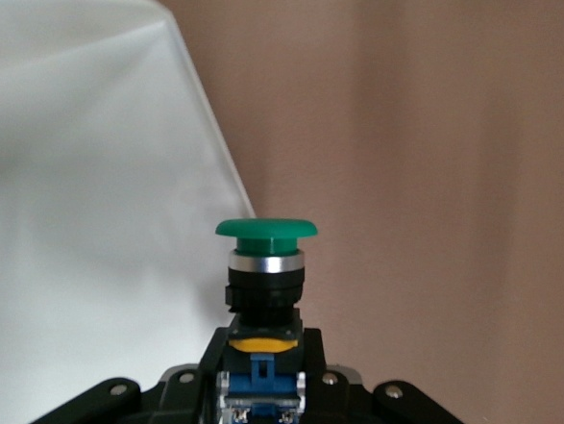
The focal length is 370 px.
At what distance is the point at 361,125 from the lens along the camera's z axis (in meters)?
0.289

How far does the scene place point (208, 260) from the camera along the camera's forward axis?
25.4cm

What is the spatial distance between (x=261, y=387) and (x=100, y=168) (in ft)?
0.585

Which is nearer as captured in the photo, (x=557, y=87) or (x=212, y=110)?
(x=212, y=110)

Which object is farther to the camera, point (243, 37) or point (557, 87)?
point (557, 87)

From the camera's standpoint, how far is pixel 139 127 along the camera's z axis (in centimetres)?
24.4

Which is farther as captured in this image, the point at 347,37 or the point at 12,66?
the point at 347,37

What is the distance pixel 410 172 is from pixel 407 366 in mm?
161

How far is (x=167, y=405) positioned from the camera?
10.5 cm

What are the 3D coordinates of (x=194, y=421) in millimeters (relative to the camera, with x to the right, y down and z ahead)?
(-22, 53, 93)

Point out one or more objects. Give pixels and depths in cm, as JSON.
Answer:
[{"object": "drawer", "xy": [81, 225], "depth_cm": 23.9}, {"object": "button", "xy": [265, 274], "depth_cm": 13.7}]

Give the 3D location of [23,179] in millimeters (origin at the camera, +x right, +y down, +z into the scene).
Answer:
(-159, -20, 232)

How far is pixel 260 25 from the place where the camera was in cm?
27.4

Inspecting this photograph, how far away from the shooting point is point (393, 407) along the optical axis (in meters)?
0.101

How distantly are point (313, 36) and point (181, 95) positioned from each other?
0.365ft

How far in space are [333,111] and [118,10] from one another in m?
0.158

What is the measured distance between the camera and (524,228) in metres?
0.316

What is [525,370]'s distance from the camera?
321 mm
